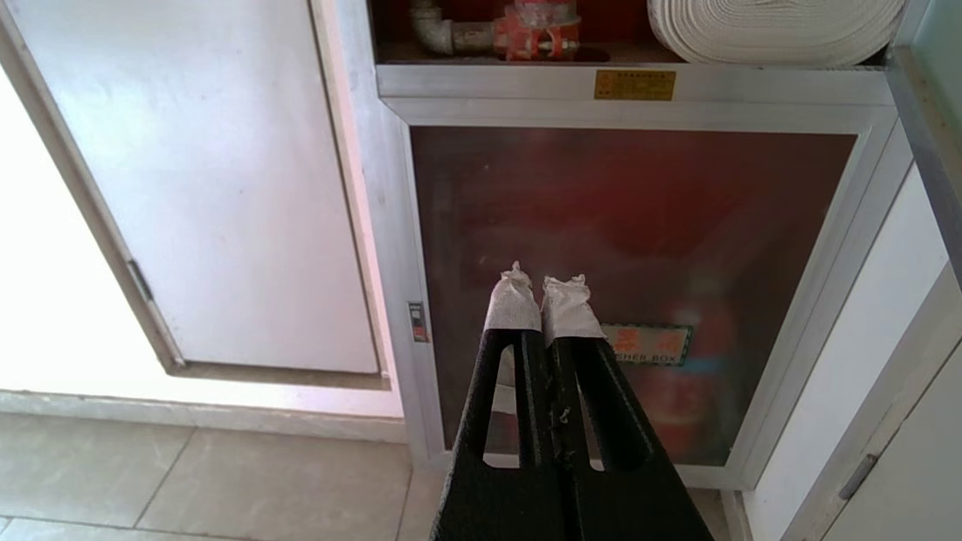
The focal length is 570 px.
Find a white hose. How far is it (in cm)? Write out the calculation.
Location: (824, 33)
Edge pixels: (654, 33), (892, 33)
Size in the image = 892 - 654 = 238 px
Physical size: about 25.7 cm
Distance from the camera = focal length * physical size / size in the image = 570 * 25.7 / 238 = 61.6 cm
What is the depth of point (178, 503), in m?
1.320
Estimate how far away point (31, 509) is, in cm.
131.5
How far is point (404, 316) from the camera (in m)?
0.944
